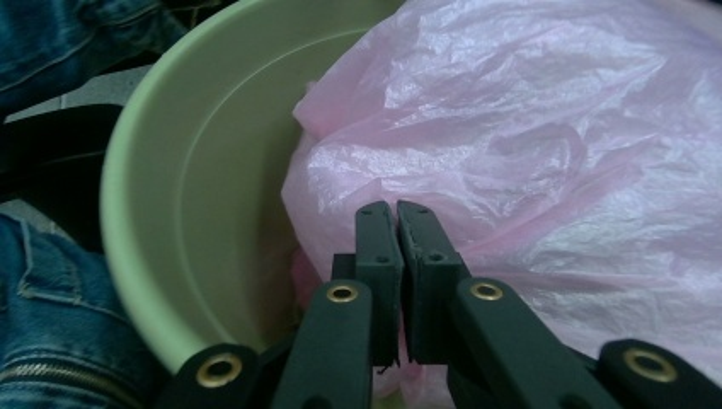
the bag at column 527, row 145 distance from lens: 13.2 centimetres
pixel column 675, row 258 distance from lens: 9.6 centimetres
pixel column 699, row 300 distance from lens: 9.2 centimetres
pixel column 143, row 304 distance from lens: 11.8 centimetres
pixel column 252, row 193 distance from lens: 20.5 centimetres
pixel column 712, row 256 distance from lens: 9.5 centimetres
